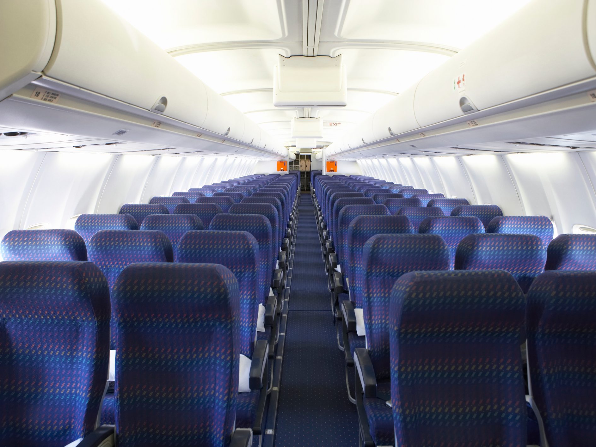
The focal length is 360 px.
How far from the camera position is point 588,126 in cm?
241

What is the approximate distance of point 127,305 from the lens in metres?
1.58

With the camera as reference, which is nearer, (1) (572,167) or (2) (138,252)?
(2) (138,252)

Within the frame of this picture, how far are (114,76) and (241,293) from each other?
169 cm

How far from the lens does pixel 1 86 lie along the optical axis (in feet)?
5.27

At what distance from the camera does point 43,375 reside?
164 centimetres

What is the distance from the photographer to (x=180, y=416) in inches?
63.6

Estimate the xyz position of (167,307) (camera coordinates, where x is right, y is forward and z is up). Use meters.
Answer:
(-0.58, 1.58, -0.37)

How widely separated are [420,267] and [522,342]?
35.3 inches

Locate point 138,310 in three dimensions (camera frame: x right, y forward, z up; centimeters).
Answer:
(-71, 159, -39)

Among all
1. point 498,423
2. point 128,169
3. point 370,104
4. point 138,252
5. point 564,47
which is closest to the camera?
point 498,423

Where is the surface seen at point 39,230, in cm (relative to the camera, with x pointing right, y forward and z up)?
(-202, 278, -6)

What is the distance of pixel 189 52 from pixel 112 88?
2.70 metres

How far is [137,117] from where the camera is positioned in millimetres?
3226

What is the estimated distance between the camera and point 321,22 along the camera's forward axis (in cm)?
389

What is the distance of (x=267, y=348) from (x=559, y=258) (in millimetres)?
2201

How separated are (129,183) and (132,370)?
700 centimetres

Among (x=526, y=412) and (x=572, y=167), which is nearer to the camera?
(x=526, y=412)

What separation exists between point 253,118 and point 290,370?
9290 mm

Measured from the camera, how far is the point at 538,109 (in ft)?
7.88

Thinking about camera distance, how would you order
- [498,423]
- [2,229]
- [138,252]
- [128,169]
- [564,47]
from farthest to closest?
[128,169] > [2,229] > [138,252] > [564,47] > [498,423]

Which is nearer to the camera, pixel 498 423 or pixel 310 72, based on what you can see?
pixel 498 423

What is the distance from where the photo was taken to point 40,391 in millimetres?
1643
